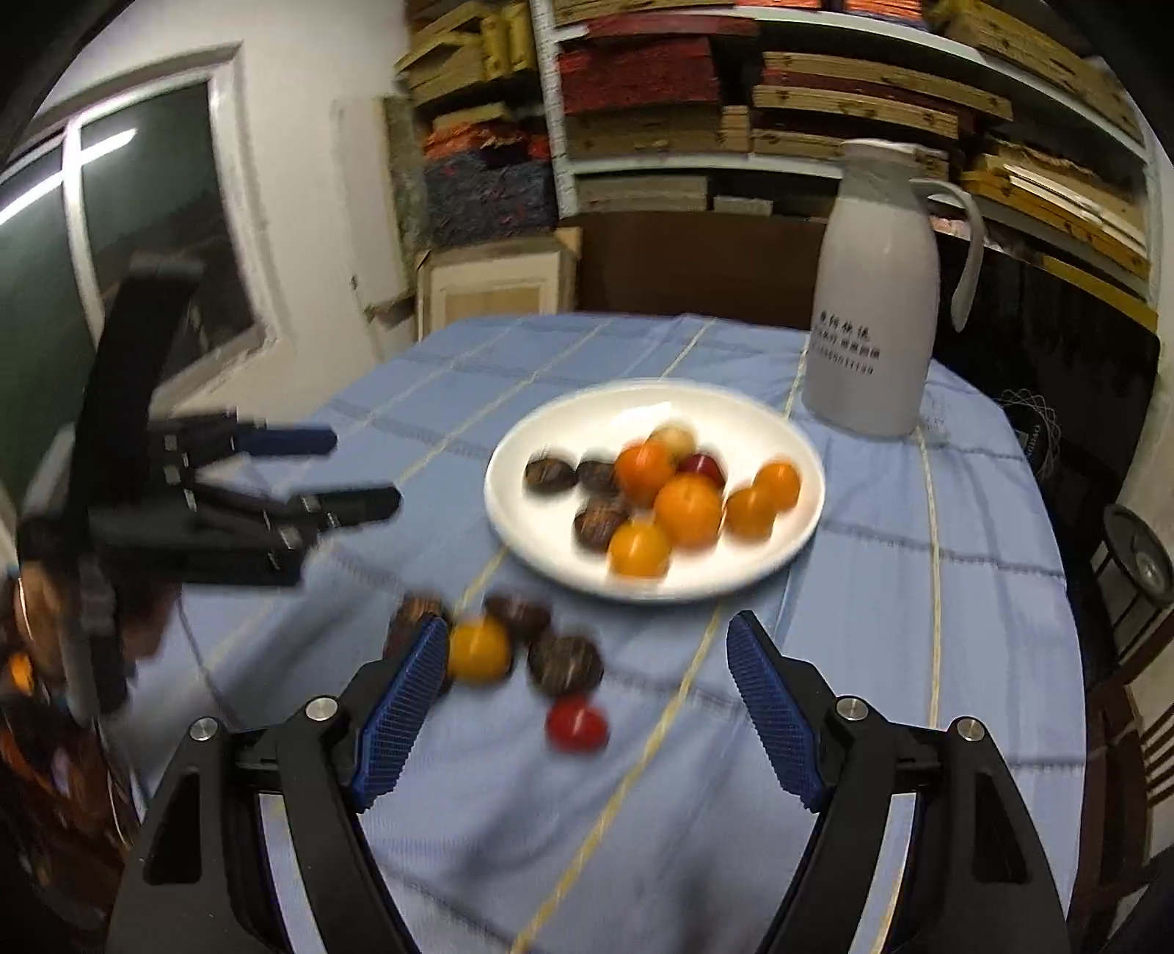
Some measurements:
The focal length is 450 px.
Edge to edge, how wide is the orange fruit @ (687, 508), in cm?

4.4

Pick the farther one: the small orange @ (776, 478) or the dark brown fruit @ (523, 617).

small orange

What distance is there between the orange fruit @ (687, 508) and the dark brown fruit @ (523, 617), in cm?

12.0

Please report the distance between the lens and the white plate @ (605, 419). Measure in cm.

42.5

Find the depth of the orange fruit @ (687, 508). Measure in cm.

28.0

